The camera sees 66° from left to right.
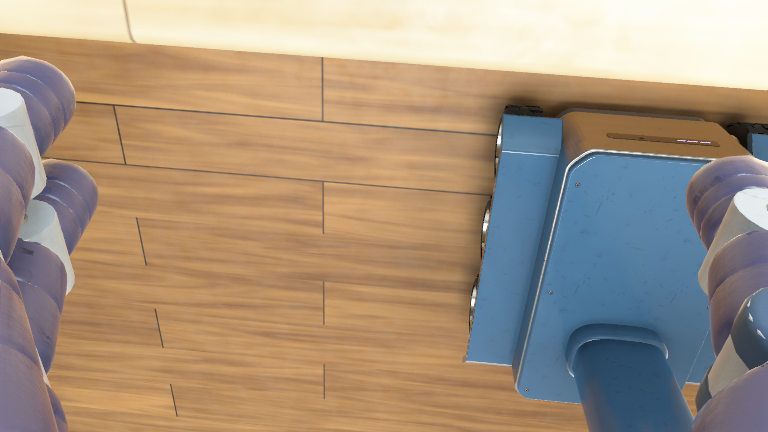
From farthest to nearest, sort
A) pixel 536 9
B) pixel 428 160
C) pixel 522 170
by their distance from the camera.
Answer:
1. pixel 428 160
2. pixel 522 170
3. pixel 536 9

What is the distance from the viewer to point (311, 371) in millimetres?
1600

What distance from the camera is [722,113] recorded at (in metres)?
1.13

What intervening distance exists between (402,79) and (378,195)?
26.8cm

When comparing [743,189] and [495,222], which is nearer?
[743,189]

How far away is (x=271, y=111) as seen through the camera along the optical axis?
1.21m

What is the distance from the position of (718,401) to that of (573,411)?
1676mm

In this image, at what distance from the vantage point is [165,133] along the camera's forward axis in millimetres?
1256

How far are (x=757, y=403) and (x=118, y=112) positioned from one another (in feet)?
4.39

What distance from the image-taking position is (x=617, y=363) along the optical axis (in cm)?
100.4

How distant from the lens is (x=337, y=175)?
4.181 ft

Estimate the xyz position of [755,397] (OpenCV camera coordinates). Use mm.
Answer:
(43, 21, 69)

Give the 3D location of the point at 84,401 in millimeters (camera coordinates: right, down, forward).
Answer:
(-892, 552, 1747)

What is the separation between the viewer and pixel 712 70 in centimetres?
36.9

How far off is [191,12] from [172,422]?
1659 millimetres

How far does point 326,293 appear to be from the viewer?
145.1cm

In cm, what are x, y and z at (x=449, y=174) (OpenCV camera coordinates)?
(14.0, -8.8, 125.0)

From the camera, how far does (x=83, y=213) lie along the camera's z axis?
0.407 ft

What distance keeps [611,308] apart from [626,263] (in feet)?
0.33

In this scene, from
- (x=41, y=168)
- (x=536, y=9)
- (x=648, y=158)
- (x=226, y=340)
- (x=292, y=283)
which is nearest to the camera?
(x=41, y=168)

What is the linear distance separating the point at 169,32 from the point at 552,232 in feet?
2.53

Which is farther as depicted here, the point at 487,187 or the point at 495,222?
the point at 487,187

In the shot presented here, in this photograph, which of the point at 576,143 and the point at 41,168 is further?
the point at 576,143
